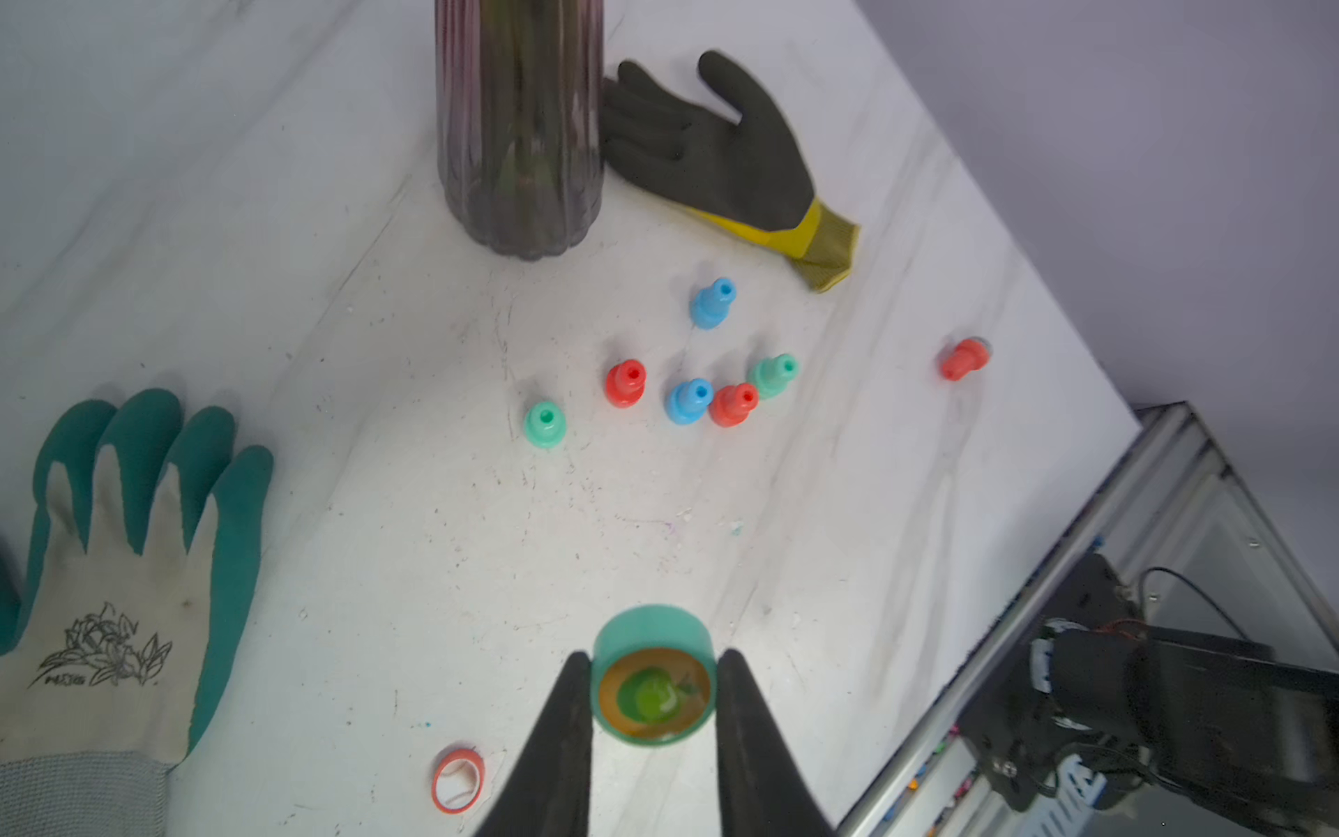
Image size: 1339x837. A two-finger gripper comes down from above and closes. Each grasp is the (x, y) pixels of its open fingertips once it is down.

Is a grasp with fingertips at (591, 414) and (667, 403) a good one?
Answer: No

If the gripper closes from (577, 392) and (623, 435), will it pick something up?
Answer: No

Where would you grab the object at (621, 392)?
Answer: [[594, 367], [651, 411]]

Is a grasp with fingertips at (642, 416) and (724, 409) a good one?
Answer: No

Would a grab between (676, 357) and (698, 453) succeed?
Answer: Yes

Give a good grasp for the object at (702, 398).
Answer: [[663, 377], [702, 435]]

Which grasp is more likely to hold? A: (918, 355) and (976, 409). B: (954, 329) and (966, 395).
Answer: B

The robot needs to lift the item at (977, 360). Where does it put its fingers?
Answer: [[941, 345], [979, 380]]

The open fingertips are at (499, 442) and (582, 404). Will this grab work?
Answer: Yes

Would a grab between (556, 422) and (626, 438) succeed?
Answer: No

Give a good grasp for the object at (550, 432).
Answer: [[507, 425], [582, 438]]

